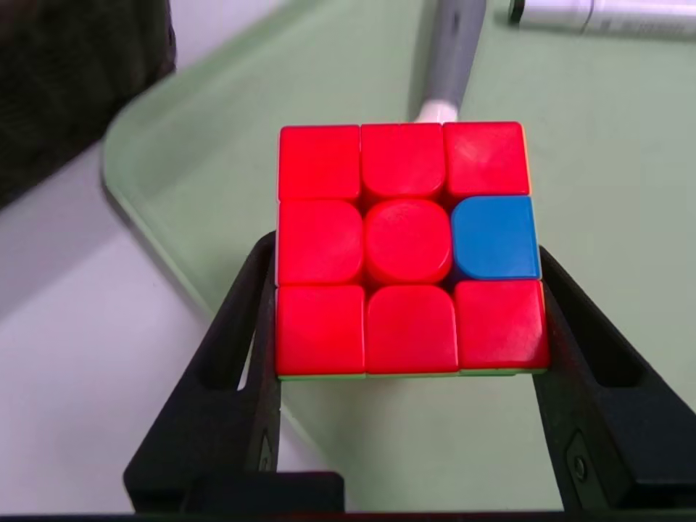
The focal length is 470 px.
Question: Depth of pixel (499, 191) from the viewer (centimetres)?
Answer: 11.0 centimetres.

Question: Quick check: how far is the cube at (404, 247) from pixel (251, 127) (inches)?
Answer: 5.8 inches.

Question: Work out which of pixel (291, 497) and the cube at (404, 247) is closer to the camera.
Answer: Pixel (291, 497).

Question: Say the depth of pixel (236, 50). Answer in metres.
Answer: 0.238 metres.

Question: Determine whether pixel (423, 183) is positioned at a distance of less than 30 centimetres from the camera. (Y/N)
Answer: Y.

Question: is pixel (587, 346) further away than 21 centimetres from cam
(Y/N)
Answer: N.

